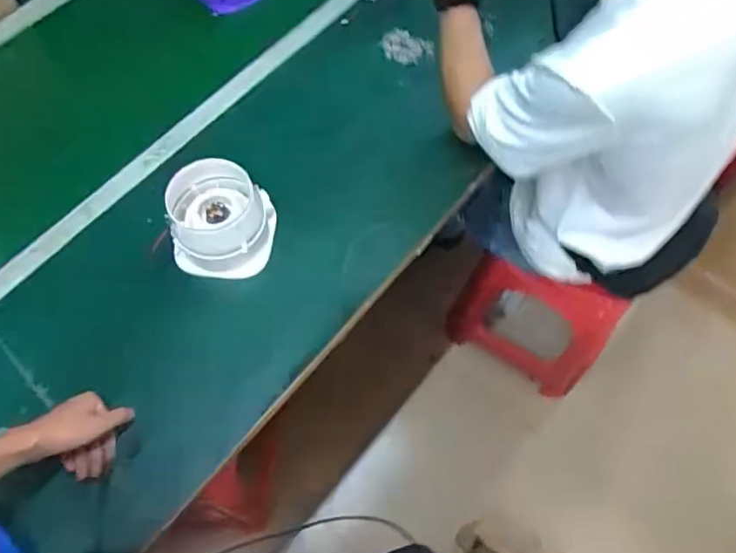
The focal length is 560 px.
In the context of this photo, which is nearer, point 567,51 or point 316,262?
point 567,51

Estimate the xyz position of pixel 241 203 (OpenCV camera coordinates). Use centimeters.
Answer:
(-17.5, -10.1, 76.1)

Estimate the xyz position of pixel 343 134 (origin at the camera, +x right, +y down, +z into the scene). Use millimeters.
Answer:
(-42, -239, 938)

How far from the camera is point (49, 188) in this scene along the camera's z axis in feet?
3.669

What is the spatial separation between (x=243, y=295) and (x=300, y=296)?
10.2cm

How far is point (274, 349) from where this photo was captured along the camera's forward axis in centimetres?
102.2

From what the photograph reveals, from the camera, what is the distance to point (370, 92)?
3.024ft

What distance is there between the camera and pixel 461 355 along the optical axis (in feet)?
4.870

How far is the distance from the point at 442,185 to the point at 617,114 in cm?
28.3

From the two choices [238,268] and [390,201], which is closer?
[238,268]

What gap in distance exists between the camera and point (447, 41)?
795mm

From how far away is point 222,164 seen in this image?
2.417 ft

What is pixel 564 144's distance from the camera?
693 mm

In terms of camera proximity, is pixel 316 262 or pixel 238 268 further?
pixel 316 262

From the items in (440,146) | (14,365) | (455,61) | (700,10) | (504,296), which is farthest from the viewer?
(504,296)

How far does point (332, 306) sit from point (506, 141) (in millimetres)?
433

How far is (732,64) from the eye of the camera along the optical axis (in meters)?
0.702

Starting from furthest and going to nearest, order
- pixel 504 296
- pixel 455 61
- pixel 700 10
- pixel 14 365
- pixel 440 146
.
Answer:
pixel 504 296, pixel 440 146, pixel 455 61, pixel 14 365, pixel 700 10

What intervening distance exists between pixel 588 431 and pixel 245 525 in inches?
31.48

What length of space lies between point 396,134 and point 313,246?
237 mm

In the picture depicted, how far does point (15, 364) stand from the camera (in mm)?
702

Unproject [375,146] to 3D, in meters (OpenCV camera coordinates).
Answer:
(0.012, -0.218, 0.934)

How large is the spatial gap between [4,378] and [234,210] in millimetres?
364
